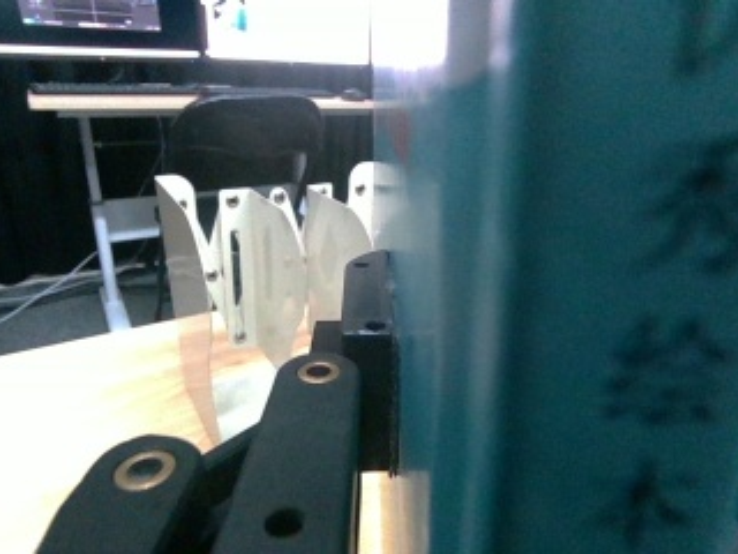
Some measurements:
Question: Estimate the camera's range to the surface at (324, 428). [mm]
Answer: 68 mm.

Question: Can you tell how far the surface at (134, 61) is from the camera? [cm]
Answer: 158.4 cm.

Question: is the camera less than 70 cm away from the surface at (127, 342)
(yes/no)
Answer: Yes.

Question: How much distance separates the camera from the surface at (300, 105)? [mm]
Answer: 1302 mm.

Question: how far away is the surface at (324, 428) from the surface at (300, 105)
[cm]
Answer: 133.0 cm.

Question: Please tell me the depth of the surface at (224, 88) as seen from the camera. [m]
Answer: 1.671 m.

